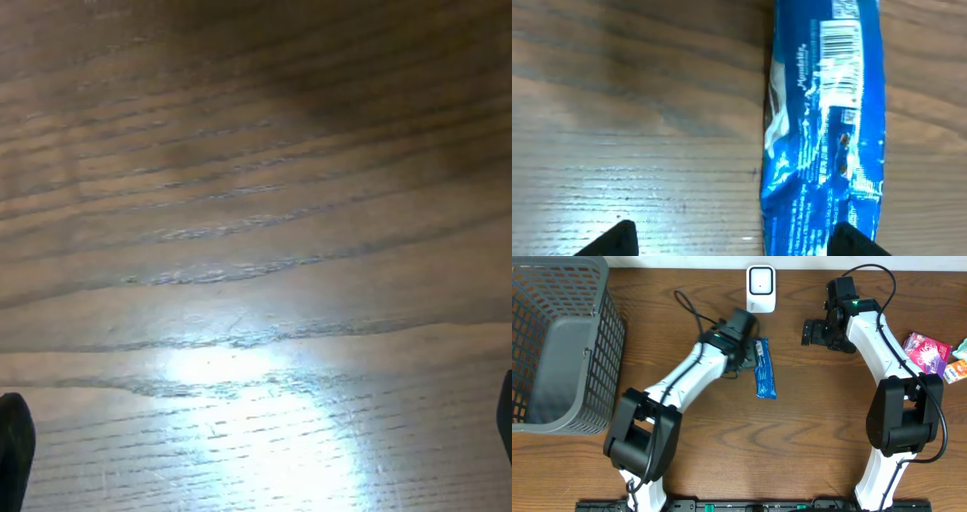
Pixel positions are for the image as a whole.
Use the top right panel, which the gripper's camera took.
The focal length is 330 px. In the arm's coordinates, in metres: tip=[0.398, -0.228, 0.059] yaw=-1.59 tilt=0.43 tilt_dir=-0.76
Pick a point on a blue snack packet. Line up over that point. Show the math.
Blue snack packet: pixel (821, 132)
Spot straight below the gripper: (687, 172)
Offset right in the picture: about 0.050 m
Offset up in the picture: about 0.023 m
Picture right, in the arm's axes = (cos(yaw), sin(yaw)) = (cos(-1.59), sin(-1.59)) = (-0.019, -1.000)
Picture up, in the arm's axes = (-sin(yaw), cos(yaw)) = (1.000, -0.019)
Move = offset right * picture right + offset up * picture up = 0.050 * (-0.019, -1.000) + 0.023 * (1.000, -0.019) = (0.022, -0.050) m
Target = tip + move = (0.398, -0.228) + (0.022, -0.050) = (0.420, -0.278) m
Length of the move = sqrt(0.022^2 + (-0.050)^2) = 0.055 m
Lined up before moving (within 0.02 m)? 0.055 >= 0.02, so no
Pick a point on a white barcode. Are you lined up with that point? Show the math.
White barcode: pixel (843, 37)
Spot straight below the gripper: (687, 172)
Offset right in the picture: about 0.055 m
Offset up in the picture: about 0.061 m
Picture right, in the arm's axes = (cos(yaw), sin(yaw)) = (cos(-1.59), sin(-1.59)) = (-0.019, -1.000)
Picture up, in the arm's axes = (-sin(yaw), cos(yaw)) = (1.000, -0.019)
Move = offset right * picture right + offset up * picture up = 0.055 * (-0.019, -1.000) + 0.061 * (1.000, -0.019) = (0.060, -0.056) m
Target = tip + move = (0.398, -0.228) + (0.060, -0.056) = (0.458, -0.284) m
Length of the move = sqrt(0.060^2 + (-0.056)^2) = 0.082 m
Lined up (within 0.02 m)? 0.082 >= 0.02, so no
